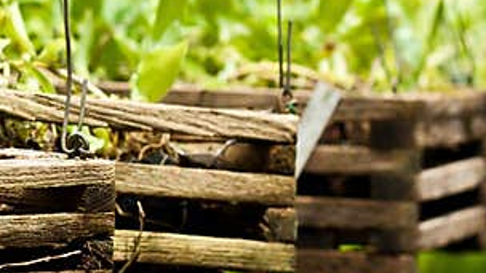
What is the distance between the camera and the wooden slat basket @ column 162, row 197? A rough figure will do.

About 1.7m from the camera.

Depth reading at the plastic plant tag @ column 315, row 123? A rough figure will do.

About 1.8m.

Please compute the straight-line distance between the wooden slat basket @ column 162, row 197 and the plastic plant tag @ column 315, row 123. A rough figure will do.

They're about 0.2m apart.

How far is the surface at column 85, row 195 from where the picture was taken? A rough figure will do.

I'd say 1.6m.

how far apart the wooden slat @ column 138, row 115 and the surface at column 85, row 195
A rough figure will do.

Looks like 0.1m.

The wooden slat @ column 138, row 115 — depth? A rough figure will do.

About 1.7m from the camera.

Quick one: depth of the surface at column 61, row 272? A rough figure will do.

1.6m.

